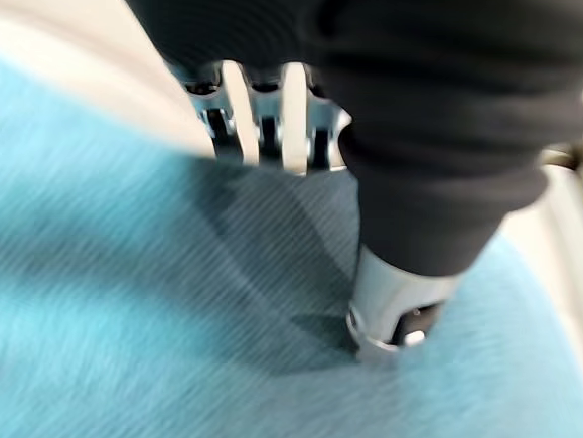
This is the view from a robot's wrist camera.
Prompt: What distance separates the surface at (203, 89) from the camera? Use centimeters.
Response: About 11.9 centimeters

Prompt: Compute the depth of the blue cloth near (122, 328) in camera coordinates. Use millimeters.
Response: About 117 millimeters

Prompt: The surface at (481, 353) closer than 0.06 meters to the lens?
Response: No

